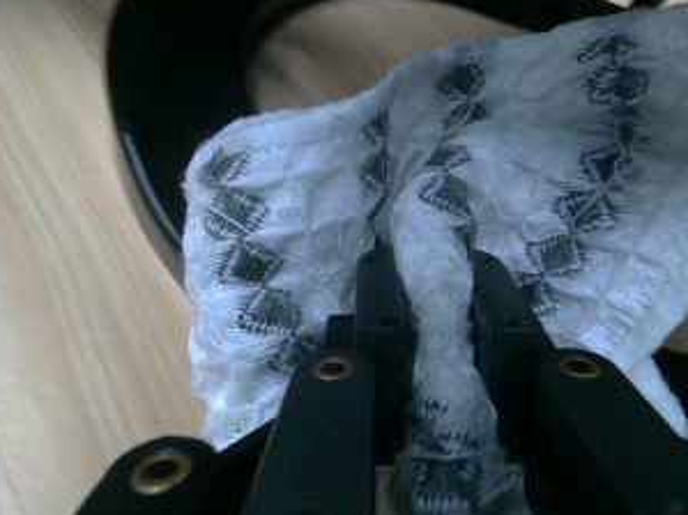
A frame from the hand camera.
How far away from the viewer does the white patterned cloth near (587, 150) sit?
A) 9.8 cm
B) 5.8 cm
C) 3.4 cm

A)

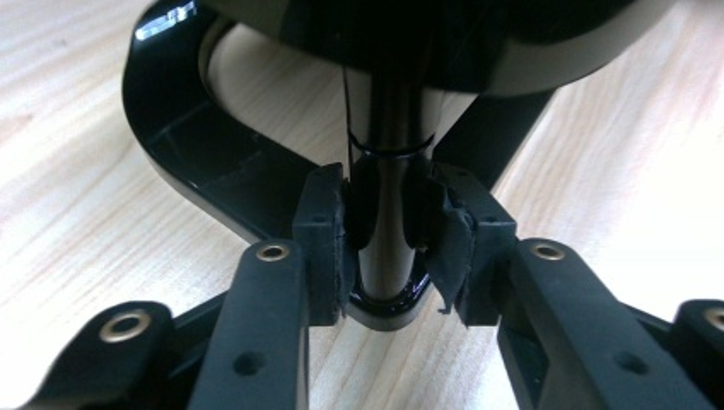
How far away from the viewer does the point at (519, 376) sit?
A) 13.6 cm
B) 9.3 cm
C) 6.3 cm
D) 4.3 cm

C)

